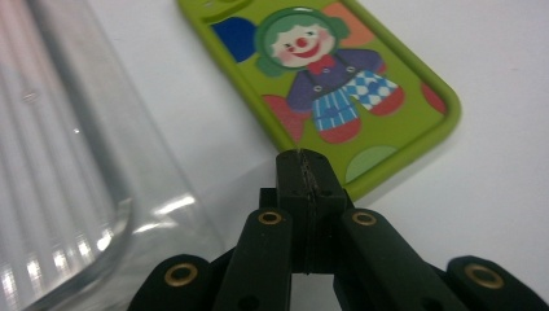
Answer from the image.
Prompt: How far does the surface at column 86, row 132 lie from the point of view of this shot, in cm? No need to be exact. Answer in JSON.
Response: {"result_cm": 14}

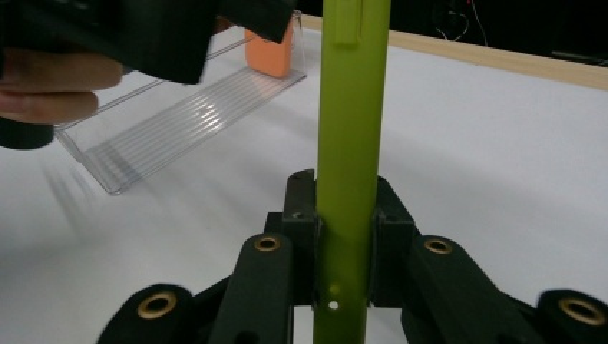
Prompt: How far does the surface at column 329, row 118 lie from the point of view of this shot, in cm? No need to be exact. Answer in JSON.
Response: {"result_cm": 7}

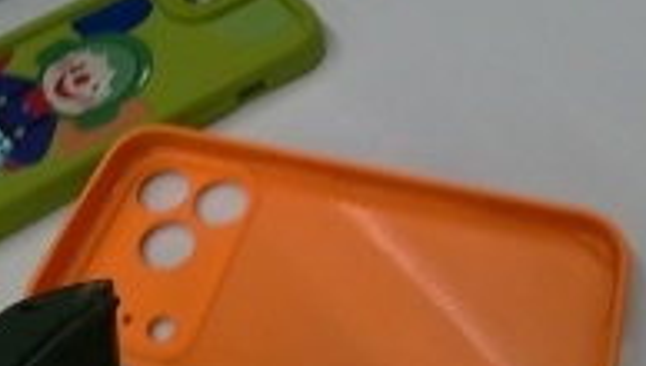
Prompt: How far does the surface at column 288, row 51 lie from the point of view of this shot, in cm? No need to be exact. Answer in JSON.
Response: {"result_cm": 24}

